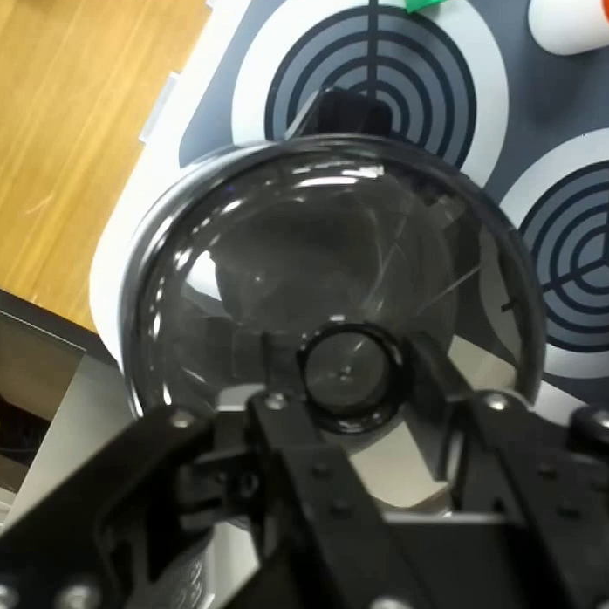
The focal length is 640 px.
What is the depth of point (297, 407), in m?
0.12
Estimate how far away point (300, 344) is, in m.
0.17
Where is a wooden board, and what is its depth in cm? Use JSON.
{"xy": [55, 53], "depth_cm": 75.8}
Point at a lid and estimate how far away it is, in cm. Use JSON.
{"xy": [334, 248], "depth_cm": 17.5}
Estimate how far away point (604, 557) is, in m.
0.08
